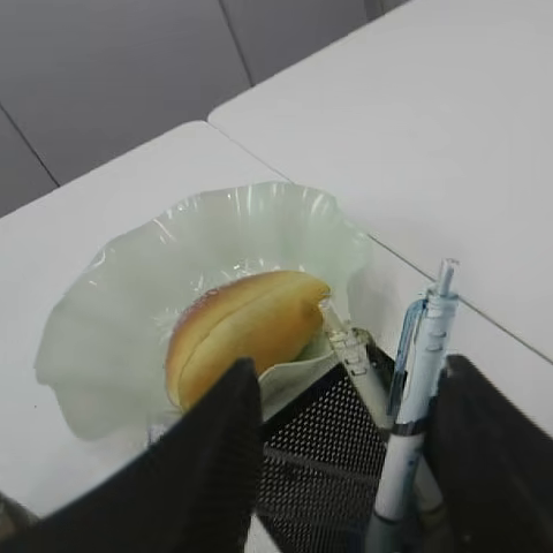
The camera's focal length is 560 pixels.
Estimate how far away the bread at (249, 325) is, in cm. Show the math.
Physical span ~ 10.8 cm
Endpoints: (166, 365), (329, 288)
Span in pixels = sqrt((329 - 166)**2 + (365 - 288)**2) = 180 px
Distance = focal length * physical span / span in pixels = 560 * 10.8 / 180 = 33.6 cm
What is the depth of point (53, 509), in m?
0.337
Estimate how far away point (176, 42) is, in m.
1.036
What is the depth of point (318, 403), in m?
0.218
